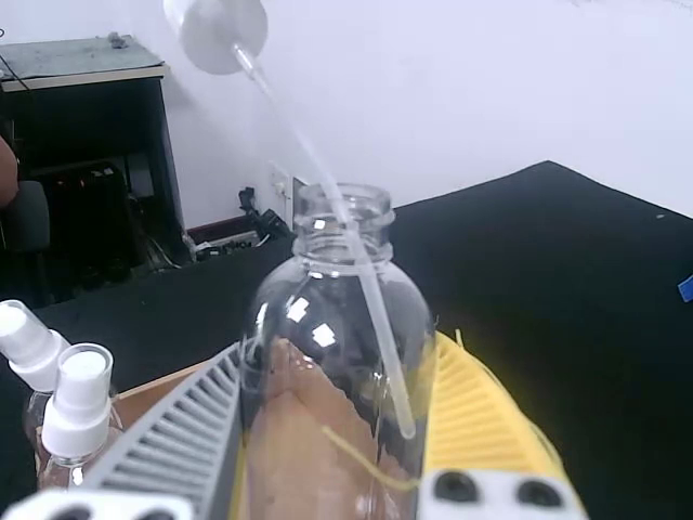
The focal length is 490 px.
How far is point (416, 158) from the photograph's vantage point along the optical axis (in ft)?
3.412

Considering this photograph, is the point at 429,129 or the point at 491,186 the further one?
the point at 429,129

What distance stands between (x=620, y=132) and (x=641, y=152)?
0.128 ft

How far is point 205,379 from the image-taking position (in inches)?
4.14

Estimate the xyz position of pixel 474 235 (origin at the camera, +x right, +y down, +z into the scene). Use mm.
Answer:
(168, -22, 589)

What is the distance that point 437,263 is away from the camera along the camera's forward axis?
1.757 feet

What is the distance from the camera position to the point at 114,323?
44.9 centimetres

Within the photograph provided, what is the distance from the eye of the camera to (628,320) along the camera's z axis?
448mm

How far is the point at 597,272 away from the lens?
1.694 ft

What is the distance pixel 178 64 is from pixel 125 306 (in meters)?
1.344

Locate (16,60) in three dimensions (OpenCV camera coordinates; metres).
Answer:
(-0.939, -0.574, 1.453)

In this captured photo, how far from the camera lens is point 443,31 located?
888mm

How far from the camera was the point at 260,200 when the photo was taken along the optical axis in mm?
1906

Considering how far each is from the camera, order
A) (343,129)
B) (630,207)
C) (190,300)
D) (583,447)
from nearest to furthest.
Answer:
(583,447) → (190,300) → (630,207) → (343,129)

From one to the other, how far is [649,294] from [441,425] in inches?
18.87

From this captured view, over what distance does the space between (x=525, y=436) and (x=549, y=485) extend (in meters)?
0.013

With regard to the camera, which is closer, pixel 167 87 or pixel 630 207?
pixel 630 207
